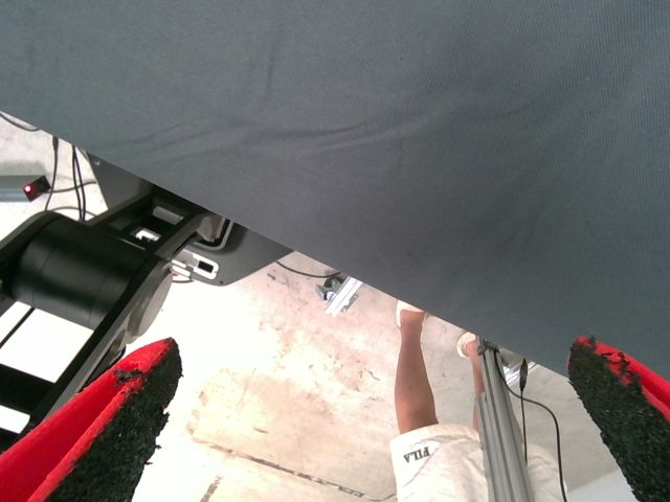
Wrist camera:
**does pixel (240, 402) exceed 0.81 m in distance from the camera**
yes

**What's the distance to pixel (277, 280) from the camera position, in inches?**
~59.0 in

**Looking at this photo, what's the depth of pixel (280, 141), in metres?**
~0.224 m

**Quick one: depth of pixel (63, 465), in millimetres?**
~60 mm

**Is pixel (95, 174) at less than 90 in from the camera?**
yes

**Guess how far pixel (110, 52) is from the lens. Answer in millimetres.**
~206 mm

